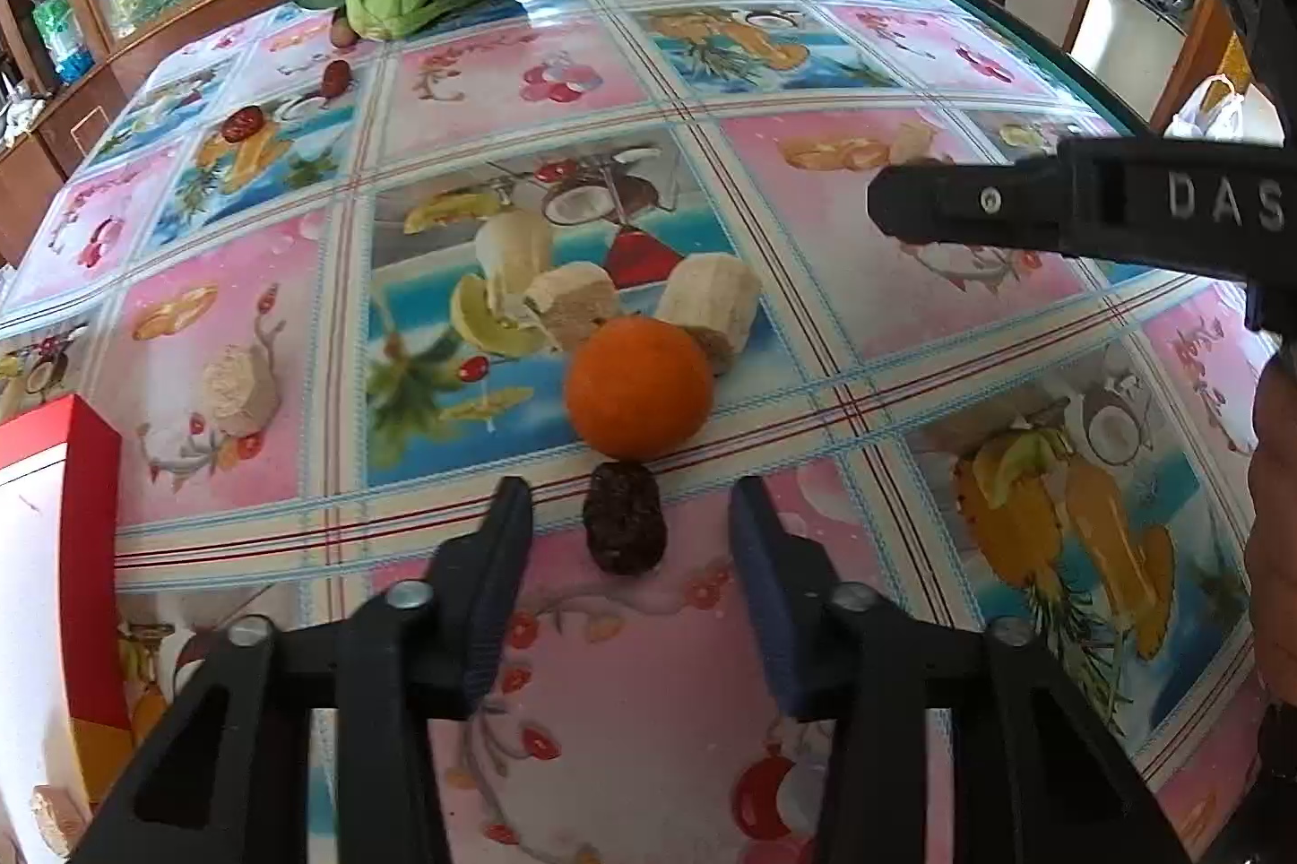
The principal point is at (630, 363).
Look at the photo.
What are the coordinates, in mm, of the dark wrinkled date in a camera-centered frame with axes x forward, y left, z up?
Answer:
(116, 0, -35)
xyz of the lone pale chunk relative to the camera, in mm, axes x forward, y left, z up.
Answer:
(134, 116, -10)
